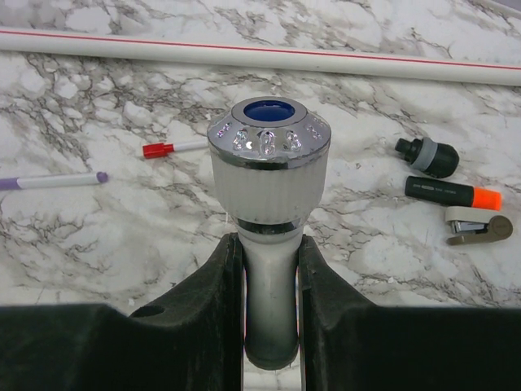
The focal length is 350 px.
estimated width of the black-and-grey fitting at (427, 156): 3.7 centimeters
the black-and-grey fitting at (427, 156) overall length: 6.9 centimeters
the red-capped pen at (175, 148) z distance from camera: 40.2 centimeters
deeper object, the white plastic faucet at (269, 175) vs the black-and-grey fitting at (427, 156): the black-and-grey fitting
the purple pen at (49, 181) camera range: 38.4 centimeters
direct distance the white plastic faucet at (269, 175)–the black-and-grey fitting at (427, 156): 32.7 centimeters
